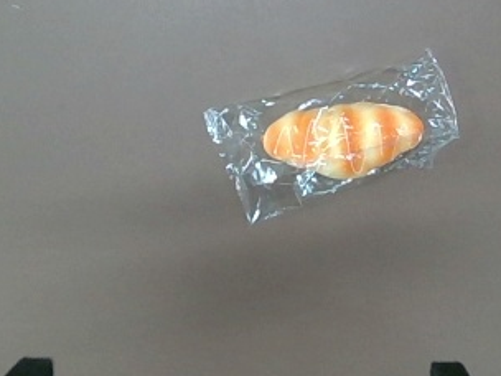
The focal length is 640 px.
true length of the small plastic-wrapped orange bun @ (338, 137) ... 13.1 centimeters.
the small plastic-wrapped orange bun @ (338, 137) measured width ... 6.4 centimeters.
